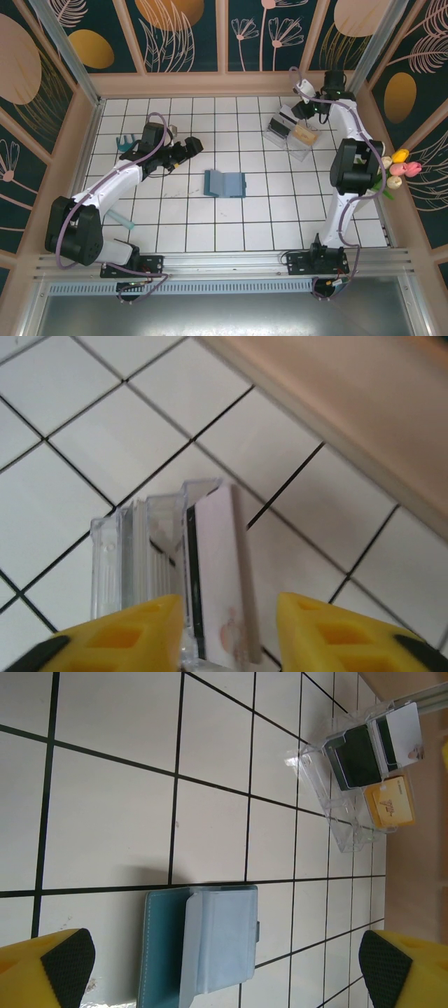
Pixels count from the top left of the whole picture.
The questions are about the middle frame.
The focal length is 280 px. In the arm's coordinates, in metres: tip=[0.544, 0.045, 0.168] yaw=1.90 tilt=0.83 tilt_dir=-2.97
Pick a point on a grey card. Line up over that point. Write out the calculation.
Grey card: at (220, 560)
Going straight down, the gripper lands at: (214, 608)
Offset right in the image ≈ 0.003 m
Offset up in the image ≈ 0.022 m
Image right, in the arm's axes = (cos(yaw), sin(yaw)) = (cos(1.90), sin(1.90)) = (-0.323, 0.946)
Image up, in the arm's axes = (-sin(yaw), cos(yaw)) = (-0.946, -0.323)
Move = offset right × image right + offset up × image up = 0.003 × (-0.323, 0.946) + 0.022 × (-0.946, -0.323) = (-0.022, -0.004) m
New position = tip + move = (0.544, 0.045) + (-0.022, -0.004) = (0.522, 0.041) m
Length of the move = √((-0.022)² + (-0.004)²) = 0.022 m
Lined up to begin with (within 0.02 m)? 0.022 ≥ 0.02, so no
